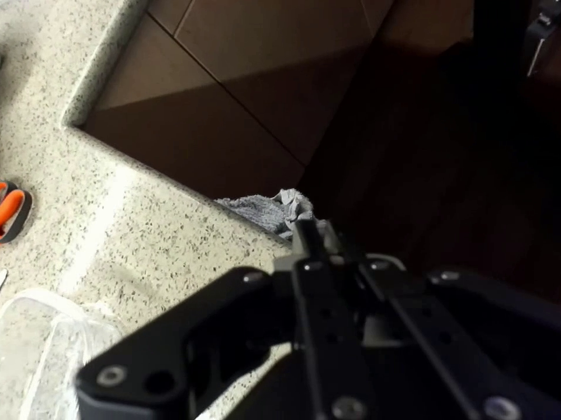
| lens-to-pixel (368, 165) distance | 1202 millimetres |
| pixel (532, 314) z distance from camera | 110 millimetres |
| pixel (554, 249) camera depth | 1015 millimetres |
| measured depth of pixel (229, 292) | 114 millimetres |
